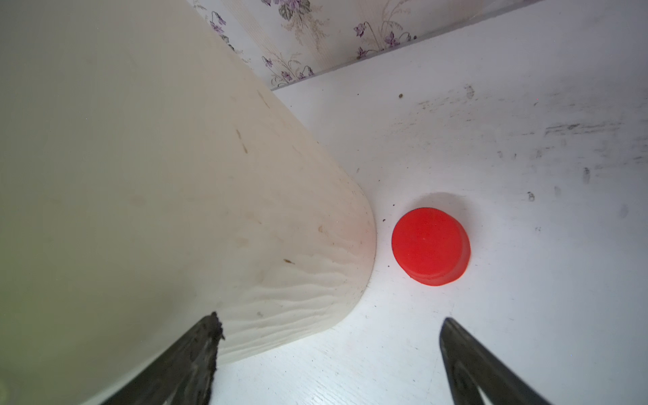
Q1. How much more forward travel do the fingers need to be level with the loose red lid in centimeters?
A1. Roughly 11.0 cm ahead of the tips.

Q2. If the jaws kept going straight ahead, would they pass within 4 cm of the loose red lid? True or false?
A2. False

